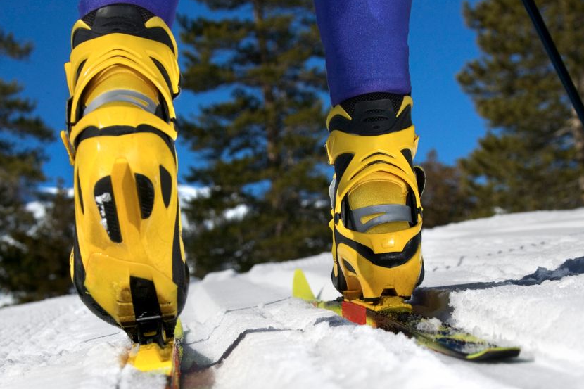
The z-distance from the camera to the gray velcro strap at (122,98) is 587 mm.
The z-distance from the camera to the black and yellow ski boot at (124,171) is 555 mm.
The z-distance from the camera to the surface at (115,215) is 562 mm.
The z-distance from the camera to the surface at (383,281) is 761 mm.
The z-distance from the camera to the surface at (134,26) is 635 mm.
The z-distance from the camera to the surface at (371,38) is 809 mm.
